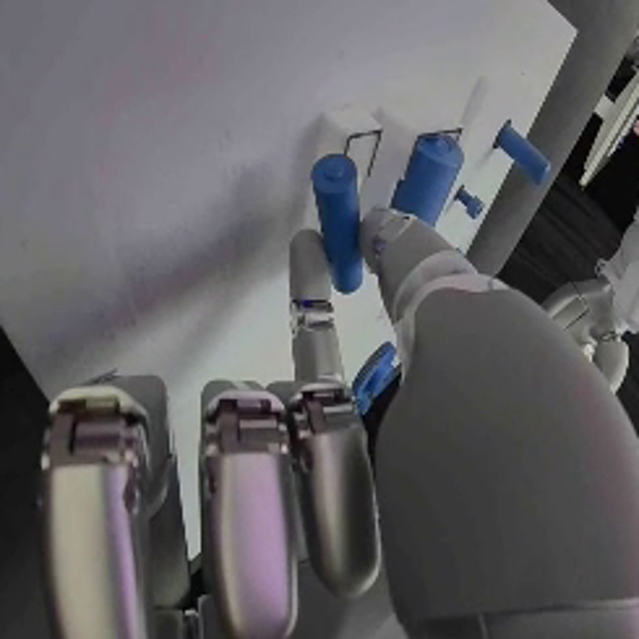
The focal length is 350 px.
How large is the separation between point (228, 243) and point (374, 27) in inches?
3.25

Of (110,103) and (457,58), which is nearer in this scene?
(110,103)

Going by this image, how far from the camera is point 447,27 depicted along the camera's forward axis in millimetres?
131

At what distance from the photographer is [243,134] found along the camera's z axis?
0.346 ft

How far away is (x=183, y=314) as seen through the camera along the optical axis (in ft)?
0.438

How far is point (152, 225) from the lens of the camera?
101 millimetres

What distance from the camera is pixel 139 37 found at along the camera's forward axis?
68 millimetres

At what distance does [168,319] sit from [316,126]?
0.261 ft

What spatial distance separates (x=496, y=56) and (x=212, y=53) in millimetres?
170

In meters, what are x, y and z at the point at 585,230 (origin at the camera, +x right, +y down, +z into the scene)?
(1.474, -0.429, 1.586)

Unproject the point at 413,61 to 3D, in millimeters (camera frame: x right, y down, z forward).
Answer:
(37, -90, 133)

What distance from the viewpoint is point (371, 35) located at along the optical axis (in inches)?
4.40

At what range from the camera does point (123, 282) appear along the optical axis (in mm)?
104

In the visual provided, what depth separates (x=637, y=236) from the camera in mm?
286

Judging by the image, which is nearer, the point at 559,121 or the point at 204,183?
the point at 204,183

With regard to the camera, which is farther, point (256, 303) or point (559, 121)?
point (559, 121)

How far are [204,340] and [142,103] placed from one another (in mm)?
89
